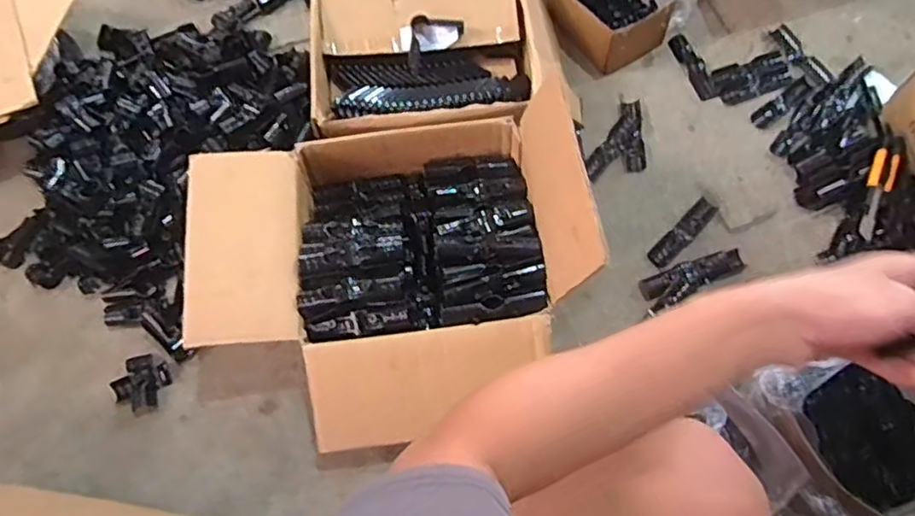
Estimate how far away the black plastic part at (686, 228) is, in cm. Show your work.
Edges: (711, 203), (652, 264)
Actual size ≈ 12.7 cm
Size in the image = √((711 − 652)² + (264 − 203)²) = 85 px
Focal length ≈ 650 px
Distance from the camera = focal length × actual size / size in the image = 650 × 12.7 / 85 = 97.1 cm
